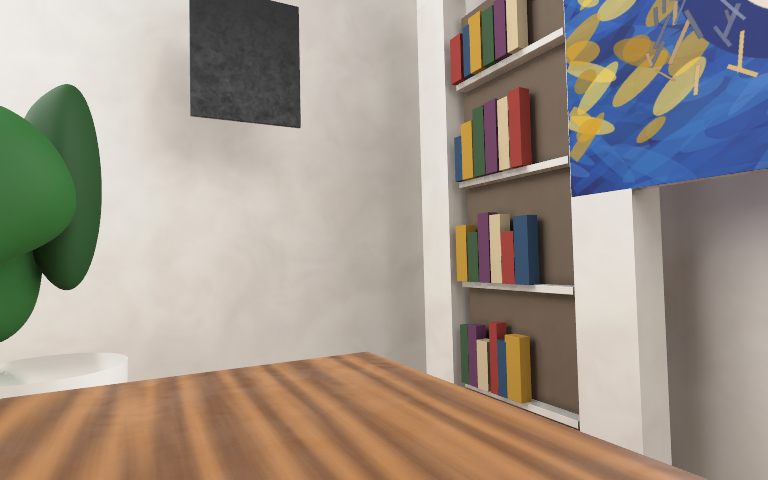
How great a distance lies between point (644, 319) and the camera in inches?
60.19

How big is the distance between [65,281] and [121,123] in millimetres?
1844

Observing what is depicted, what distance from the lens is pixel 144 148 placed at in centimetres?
246.5

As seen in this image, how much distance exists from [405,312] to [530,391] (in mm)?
1264

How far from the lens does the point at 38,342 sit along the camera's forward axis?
7.280ft

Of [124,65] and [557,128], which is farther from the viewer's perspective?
[124,65]

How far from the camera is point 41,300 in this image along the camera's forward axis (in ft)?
7.320

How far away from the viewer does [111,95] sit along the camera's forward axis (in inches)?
94.68

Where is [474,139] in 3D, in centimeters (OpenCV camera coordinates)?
(43.0, -47.8, 224.1)

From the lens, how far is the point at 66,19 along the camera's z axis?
2.327 metres

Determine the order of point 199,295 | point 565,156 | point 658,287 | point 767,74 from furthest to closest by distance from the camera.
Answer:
point 199,295 → point 565,156 → point 658,287 → point 767,74

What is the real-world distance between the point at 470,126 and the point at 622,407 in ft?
4.464

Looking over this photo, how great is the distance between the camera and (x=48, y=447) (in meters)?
0.334

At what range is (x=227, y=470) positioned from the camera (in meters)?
0.291

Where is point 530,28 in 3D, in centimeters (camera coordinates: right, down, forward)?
(63.5, -91.7, 204.5)

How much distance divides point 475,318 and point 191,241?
1.564 meters

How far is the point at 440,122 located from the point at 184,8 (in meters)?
1.543

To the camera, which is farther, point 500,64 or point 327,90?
point 327,90

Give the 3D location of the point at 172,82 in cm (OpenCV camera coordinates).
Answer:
(-114.1, -85.0, 254.3)

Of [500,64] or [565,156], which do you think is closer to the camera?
[565,156]

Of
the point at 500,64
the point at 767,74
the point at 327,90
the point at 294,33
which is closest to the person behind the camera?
the point at 767,74

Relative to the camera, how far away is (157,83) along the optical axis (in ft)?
8.229

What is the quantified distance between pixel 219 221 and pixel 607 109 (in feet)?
6.541
